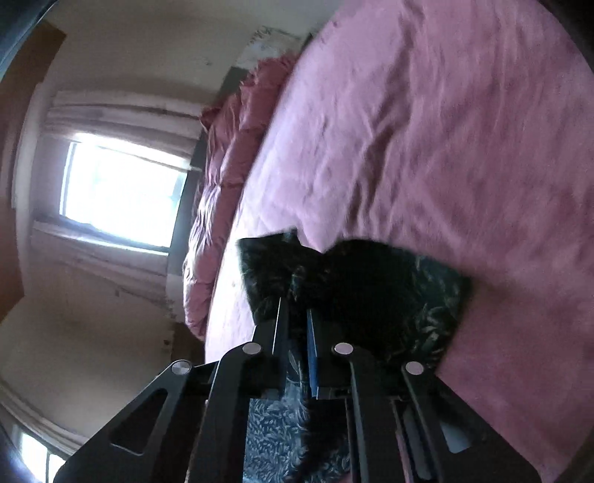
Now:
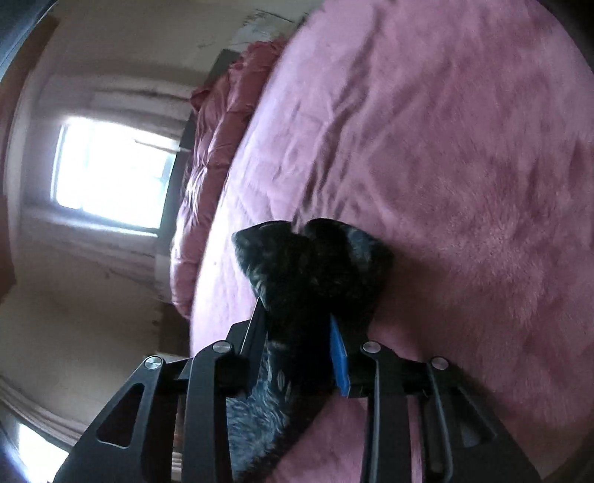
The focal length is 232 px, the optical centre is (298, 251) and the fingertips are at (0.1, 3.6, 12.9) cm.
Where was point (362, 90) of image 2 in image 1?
[403, 107]
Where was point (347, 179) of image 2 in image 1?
[400, 201]
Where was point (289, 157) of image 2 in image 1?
[322, 176]
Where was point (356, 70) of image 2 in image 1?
[393, 85]
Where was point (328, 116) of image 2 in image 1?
[367, 133]
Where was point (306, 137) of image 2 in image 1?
[341, 155]
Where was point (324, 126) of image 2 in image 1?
[364, 143]
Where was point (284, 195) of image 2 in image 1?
[319, 216]
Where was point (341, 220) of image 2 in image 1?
[396, 243]
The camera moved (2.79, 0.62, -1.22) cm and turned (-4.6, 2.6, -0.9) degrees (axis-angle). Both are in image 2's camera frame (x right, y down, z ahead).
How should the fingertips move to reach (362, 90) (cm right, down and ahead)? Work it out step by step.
In image 1: (403, 107)
Lens distortion: too large to triangulate
Estimated depth ≈ 14.8 cm
Right of the camera ≈ 5.1 cm
Down from the camera ≈ -12.8 cm
Offset = (right, down, depth) - fingertips = (5.1, -12.8, 14.8) - (0.1, 3.6, 12.9) = (5.0, -16.4, 1.9) cm
Between the fingers? no
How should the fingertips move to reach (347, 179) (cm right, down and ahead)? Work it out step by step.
In image 1: (400, 201)
Lens distortion: too large to triangulate
Estimated depth ≈ 14.9 cm
Right of the camera ≈ 3.3 cm
Down from the camera ≈ -4.8 cm
Offset = (right, down, depth) - fingertips = (3.3, -4.8, 14.9) - (0.1, 3.6, 12.9) = (3.2, -8.4, 2.0) cm
Between the fingers? no
